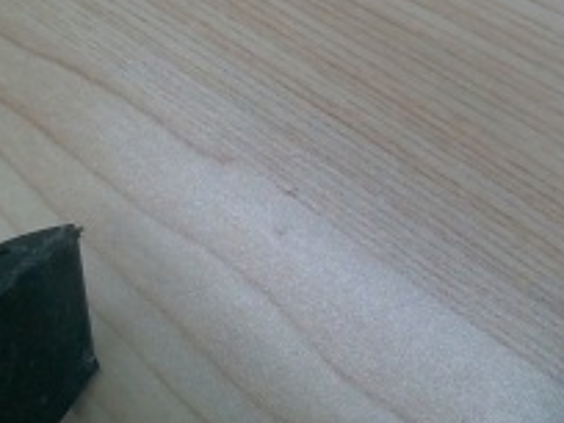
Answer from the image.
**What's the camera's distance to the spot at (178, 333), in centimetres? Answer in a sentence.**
From the lens, the spot at (178, 333) is about 9.8 cm away.

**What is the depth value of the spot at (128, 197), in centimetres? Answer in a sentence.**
The camera sees the spot at (128, 197) at a depth of 11.0 cm.

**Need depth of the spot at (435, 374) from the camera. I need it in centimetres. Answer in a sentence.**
The photo places the spot at (435, 374) at a depth of 9.2 cm.

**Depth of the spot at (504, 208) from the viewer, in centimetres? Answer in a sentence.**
From where the picture was taken, the spot at (504, 208) is about 10.4 cm away.

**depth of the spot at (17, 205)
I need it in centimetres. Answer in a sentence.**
The spot at (17, 205) appears at a camera distance of 11.1 cm.

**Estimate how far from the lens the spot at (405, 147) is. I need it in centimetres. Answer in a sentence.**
Relative to the camera, the spot at (405, 147) sits at a depth of 11.1 cm.

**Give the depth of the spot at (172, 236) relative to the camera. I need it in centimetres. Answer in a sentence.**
Judging by eye, the spot at (172, 236) is 10.6 cm from the camera.

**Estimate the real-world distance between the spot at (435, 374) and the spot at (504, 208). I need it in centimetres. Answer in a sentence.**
The straight-line distance between the spot at (435, 374) and the spot at (504, 208) is 3.2 cm.

